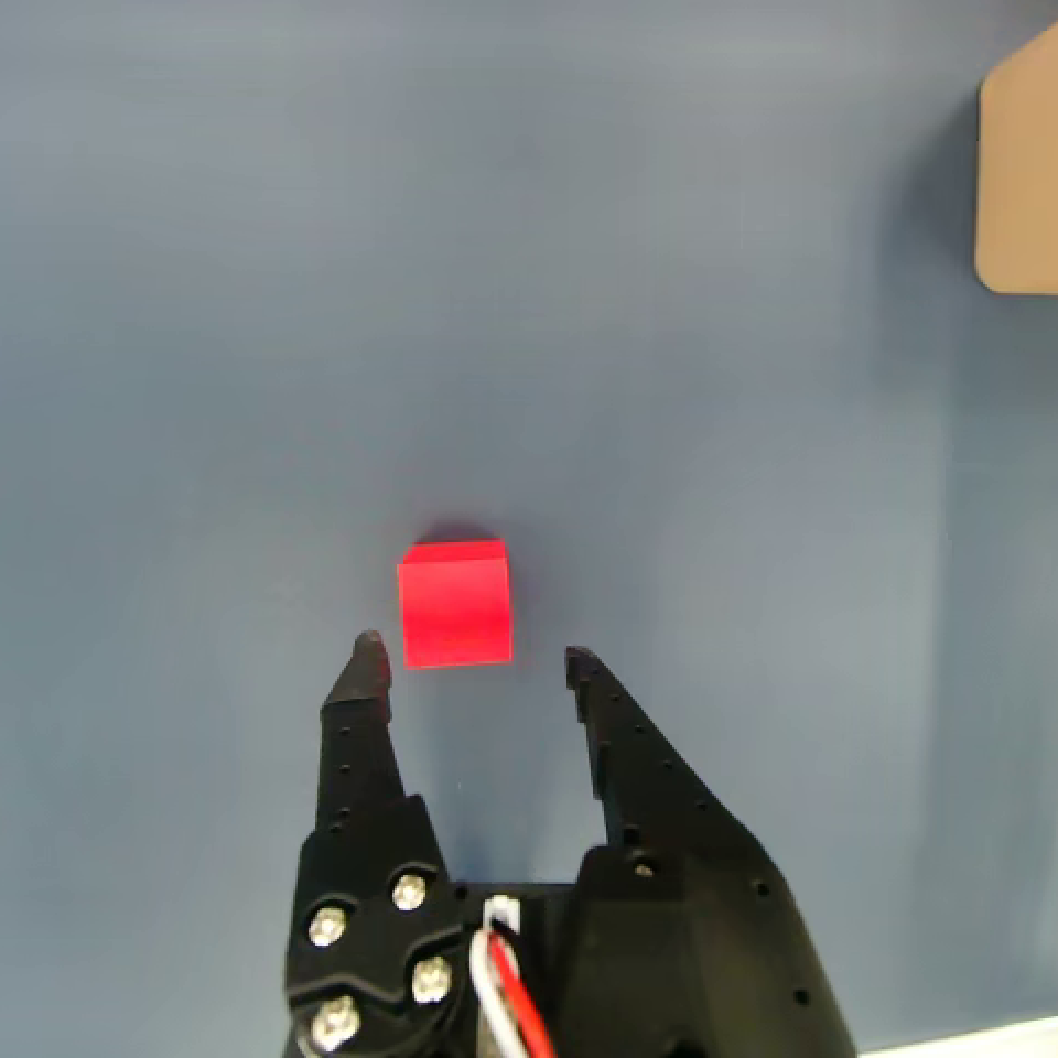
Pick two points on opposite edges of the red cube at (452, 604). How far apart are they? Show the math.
Actual size ~ 3.1 cm
Opposite edges: (399, 608), (509, 600)
Apparent size = sqrt((509 - 399)**2 + (608 - 600)**2) = 110 px
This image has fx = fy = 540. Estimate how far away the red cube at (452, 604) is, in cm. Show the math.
Distance = focal length * actual size / apparent size = 540 * 3.1 / 110 = 15.2 cm
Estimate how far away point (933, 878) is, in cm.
21.2
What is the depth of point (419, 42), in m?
0.16
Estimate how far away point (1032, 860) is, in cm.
21.4
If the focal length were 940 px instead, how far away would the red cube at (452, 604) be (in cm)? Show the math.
Distance = focal length * actual size / apparent size = 940 * 3.1 / 110 = 26.5 cm
